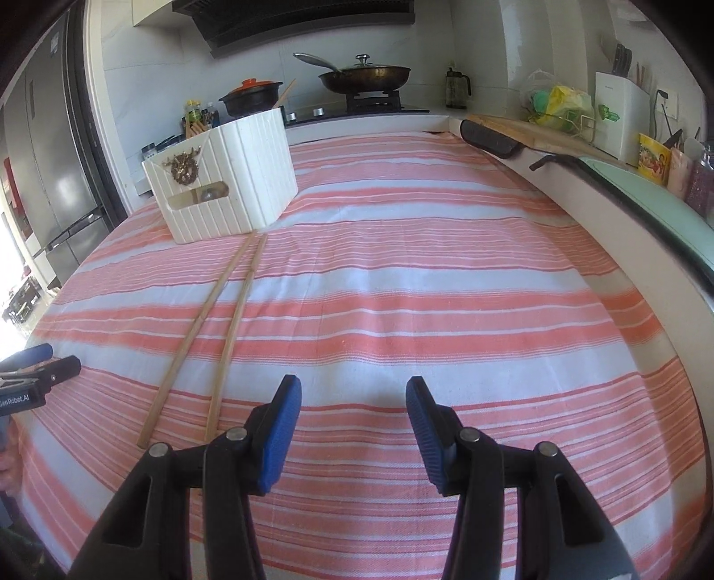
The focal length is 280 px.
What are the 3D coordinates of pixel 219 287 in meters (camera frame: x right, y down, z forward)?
(-0.110, -0.017, 0.207)

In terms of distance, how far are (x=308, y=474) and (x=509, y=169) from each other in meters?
0.490

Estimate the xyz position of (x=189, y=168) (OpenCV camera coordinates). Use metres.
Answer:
(-0.169, -0.145, 0.221)

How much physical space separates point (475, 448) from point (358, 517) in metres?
0.060

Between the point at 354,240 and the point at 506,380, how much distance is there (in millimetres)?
166

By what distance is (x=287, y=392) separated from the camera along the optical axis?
102 millimetres

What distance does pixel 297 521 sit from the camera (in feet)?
0.290

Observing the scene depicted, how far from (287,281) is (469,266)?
0.459 feet

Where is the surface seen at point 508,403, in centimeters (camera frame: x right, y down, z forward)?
(7.8, 4.7, 11.6)

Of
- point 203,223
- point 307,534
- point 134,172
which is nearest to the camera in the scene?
point 307,534

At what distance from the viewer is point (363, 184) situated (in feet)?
1.068

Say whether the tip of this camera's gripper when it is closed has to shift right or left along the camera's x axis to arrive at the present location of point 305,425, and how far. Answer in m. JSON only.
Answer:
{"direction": "left", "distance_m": 0.024}

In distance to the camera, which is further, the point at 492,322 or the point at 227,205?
the point at 227,205

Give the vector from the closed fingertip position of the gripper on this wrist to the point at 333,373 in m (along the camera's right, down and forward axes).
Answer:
(-0.011, -0.002, 0.014)

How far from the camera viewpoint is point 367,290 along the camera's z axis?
0.610ft

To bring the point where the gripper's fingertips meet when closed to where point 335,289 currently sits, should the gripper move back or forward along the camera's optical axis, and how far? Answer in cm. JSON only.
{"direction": "forward", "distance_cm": 6.1}

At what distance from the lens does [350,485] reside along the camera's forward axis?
100mm

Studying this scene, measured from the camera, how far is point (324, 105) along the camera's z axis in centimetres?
98.9

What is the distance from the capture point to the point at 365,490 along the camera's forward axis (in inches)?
3.83

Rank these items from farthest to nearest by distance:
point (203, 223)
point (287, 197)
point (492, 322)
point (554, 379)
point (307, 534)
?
point (287, 197) > point (203, 223) > point (492, 322) > point (554, 379) > point (307, 534)

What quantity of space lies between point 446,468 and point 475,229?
22.0cm

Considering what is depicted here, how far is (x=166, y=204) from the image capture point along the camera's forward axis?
0.255m

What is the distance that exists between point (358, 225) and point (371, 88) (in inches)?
29.76

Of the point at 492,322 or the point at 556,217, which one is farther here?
the point at 556,217

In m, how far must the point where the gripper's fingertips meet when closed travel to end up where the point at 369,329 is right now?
0.041

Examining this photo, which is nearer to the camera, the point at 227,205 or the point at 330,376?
the point at 330,376

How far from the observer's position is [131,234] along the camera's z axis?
0.384 metres
